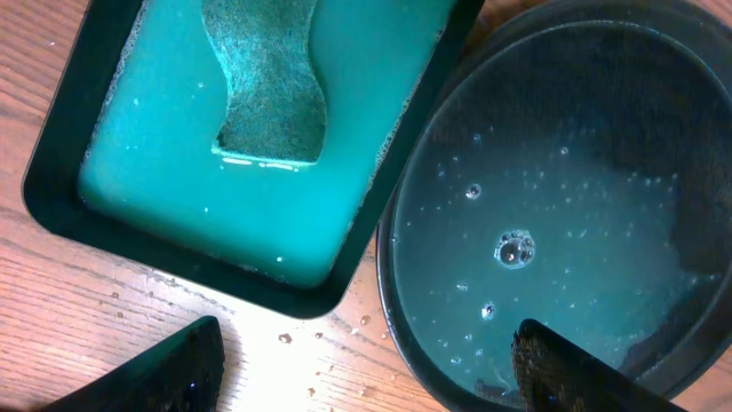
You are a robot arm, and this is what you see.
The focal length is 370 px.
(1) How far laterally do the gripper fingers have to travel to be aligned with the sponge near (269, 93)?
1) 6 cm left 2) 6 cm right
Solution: 1) 6 cm left
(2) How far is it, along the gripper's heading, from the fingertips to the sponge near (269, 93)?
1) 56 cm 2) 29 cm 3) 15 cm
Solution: 3) 15 cm
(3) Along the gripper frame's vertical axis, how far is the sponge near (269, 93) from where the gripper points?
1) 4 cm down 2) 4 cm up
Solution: 2) 4 cm up
